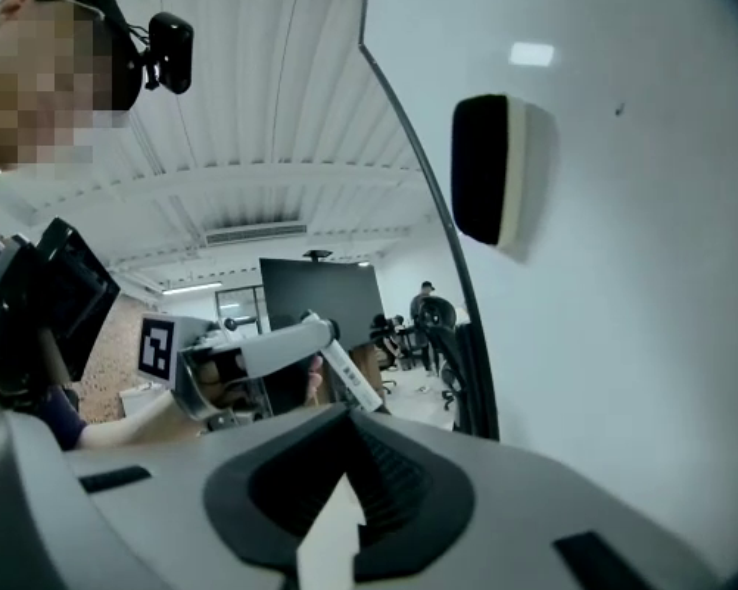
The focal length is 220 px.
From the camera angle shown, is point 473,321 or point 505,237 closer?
point 505,237

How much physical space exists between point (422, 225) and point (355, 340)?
325.8cm

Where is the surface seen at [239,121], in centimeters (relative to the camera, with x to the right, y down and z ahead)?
(-101.7, -141.8, 133.5)

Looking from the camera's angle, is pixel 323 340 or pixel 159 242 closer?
pixel 323 340

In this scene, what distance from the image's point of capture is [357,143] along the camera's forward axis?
6.664 feet

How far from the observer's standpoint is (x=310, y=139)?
1.798 m

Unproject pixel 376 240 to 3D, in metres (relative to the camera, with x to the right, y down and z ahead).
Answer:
(0.153, -1.079, 4.321)

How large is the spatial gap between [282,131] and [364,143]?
86.3 cm

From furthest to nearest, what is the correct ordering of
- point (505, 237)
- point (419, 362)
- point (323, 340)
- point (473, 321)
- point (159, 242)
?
point (419, 362), point (159, 242), point (473, 321), point (323, 340), point (505, 237)

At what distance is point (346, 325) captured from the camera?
1.741 metres

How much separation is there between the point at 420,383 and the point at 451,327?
9.651 feet

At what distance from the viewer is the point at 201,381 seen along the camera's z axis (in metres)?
0.161

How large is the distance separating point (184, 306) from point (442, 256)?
16.020 feet

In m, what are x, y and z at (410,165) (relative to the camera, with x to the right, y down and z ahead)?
(0.555, -1.667, 2.620)

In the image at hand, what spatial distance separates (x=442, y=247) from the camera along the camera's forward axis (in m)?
3.954

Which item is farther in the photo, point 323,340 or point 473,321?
point 473,321

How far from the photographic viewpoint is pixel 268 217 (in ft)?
9.551

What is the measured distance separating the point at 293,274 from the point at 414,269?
3435 millimetres

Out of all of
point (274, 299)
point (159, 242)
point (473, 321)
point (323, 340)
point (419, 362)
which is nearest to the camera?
point (323, 340)

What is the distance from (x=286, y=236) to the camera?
289.0cm

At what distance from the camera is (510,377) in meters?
0.192

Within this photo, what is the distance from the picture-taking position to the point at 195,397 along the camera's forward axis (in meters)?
0.151

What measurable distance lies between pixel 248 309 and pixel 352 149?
3.225 meters
